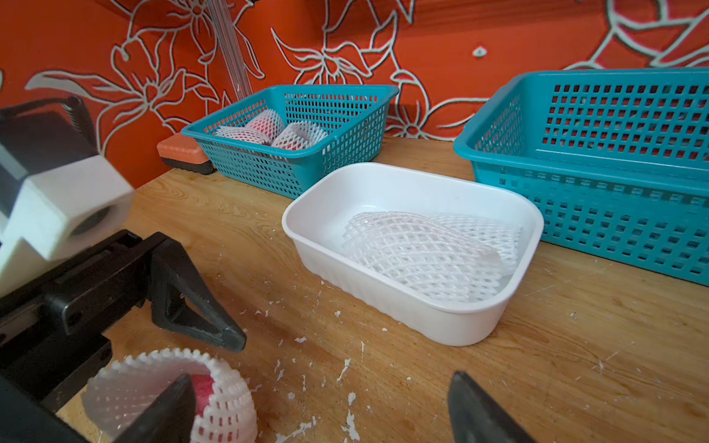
What's the camera depth reading for pixel [600, 151]?
[a] 654 mm [b] 462 mm
b
Kindly provide the distance between pixel [96, 366] and pixel [539, 433].
[a] 500 mm [b] 288 mm
b
Could you check which is nearer to the camera, pixel [456, 62] or pixel [211, 420]?
[a] pixel [456, 62] [b] pixel [211, 420]
b
I'd like to know which is nearer the camera: pixel [299, 156] or pixel [233, 37].
[a] pixel [299, 156] [b] pixel [233, 37]
a
Is pixel [539, 433] nearer to the camera than pixel [96, 366], or the other way round?
[a] pixel [96, 366] [b] pixel [539, 433]
a
Let me check the distance from pixel [233, 37] to pixel [456, 62].
[a] 604 mm [b] 327 mm [c] 1115 mm
a
